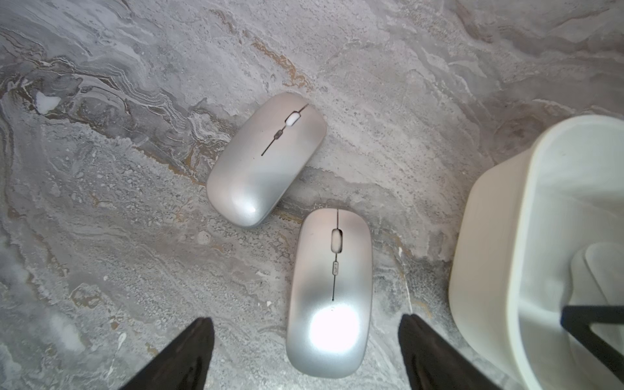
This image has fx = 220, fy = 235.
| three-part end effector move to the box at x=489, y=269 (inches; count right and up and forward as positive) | (4.0, 0.1, 1.1) |
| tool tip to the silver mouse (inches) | 2.2 |
